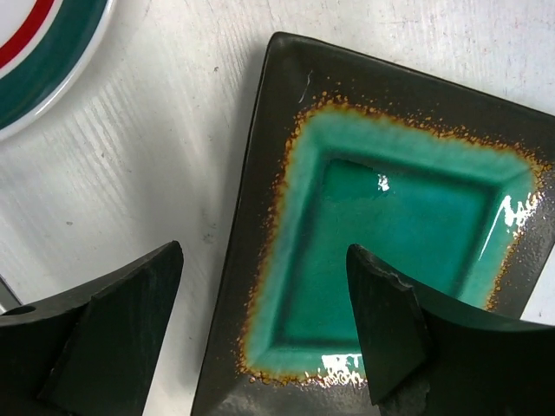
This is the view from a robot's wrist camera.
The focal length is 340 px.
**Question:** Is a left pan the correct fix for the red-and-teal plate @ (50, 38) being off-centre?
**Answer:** yes

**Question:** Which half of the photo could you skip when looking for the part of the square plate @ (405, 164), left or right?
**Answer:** left

